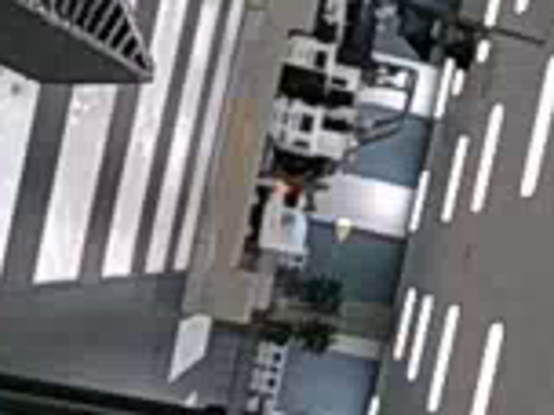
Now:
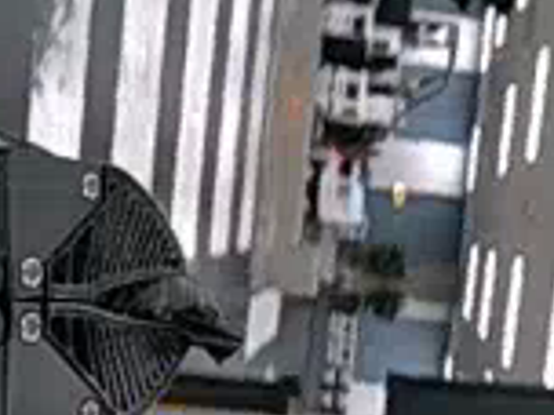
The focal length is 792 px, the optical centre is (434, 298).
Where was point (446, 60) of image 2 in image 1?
[402, 103]
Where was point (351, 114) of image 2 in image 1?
[303, 146]
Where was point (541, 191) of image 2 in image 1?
[482, 240]
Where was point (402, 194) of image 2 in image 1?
[346, 229]
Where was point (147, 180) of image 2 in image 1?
[91, 192]
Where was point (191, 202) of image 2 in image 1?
[132, 218]
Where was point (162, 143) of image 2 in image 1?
[110, 155]
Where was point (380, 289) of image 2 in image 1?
[314, 321]
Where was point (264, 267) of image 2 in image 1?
[199, 288]
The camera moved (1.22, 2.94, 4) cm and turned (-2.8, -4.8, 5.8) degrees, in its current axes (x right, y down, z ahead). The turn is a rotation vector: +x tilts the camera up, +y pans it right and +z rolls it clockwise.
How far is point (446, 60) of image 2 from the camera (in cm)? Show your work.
Same point in image 1: (402, 103)
Lens distortion: small
With the camera's turn undone = (402, 103) rotated by (2.8, 4.8, -5.8) degrees = (447, 63)
Disparity in y = 63 - 60 = 3 px, too small to triangulate
Depth ~ 1083.5 cm
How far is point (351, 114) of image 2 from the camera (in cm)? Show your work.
Same point in image 1: (303, 146)
Lens distortion: small
With the camera's turn undone = (303, 146) rotated by (2.8, 4.8, -5.8) degrees = (353, 118)
Disparity in y = 118 - 114 = 4 px, too small to triangulate
Depth ~ 931.9 cm
